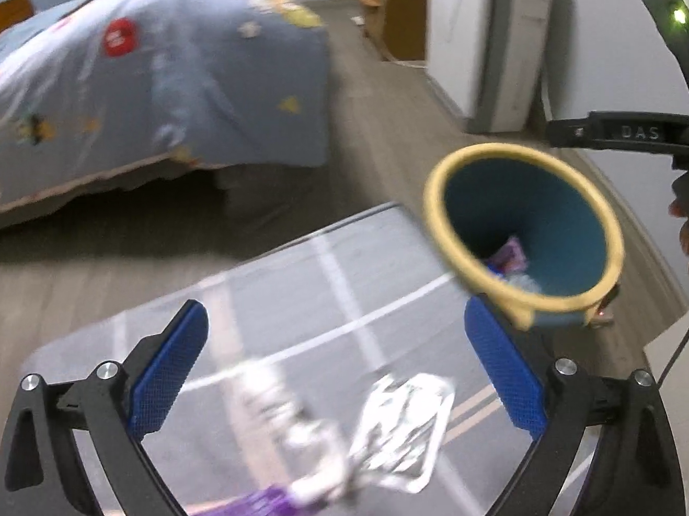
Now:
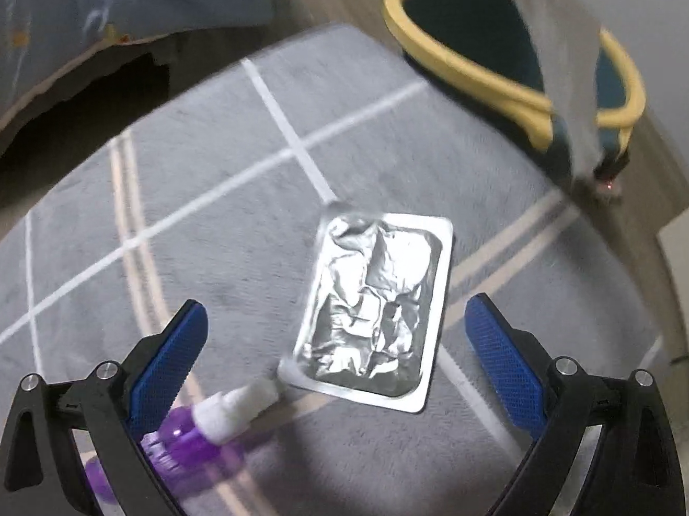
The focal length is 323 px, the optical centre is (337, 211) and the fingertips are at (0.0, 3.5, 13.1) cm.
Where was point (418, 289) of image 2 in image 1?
[430, 421]
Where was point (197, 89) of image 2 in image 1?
[278, 254]
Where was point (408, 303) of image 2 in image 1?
[423, 430]
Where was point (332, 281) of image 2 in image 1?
[377, 417]
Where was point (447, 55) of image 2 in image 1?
[467, 256]
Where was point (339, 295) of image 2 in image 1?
[380, 426]
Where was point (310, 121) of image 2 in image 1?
[366, 302]
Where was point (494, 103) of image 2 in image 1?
[492, 299]
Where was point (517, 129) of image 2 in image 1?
[506, 319]
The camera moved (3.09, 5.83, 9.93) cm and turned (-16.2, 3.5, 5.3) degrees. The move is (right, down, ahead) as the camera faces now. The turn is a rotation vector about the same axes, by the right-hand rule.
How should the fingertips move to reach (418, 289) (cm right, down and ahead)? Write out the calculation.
In image 1: (430, 421)
Lens distortion: too large to triangulate
Estimated depth ≈ 14.4 cm
Right of the camera ≈ 3.8 cm
Down from the camera ≈ 3.6 cm
From the fingertips = (right, down, depth) - fingertips = (3.8, 3.6, 14.4) - (0.0, 3.5, 13.1) = (3.8, 0.1, 1.3) cm
If I closed now, would that point be between the fingertips? maybe
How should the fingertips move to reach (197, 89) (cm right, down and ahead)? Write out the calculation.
In image 1: (278, 254)
Lens distortion: too large to triangulate
Estimated depth ≈ 23.5 cm
Right of the camera ≈ -11.5 cm
Down from the camera ≈ -10.1 cm
From the fingertips = (right, down, depth) - fingertips = (-11.5, -10.1, 23.5) - (0.0, 3.5, 13.1) = (-11.5, -13.6, 10.4) cm
If I closed now, would that point be between the fingertips? no
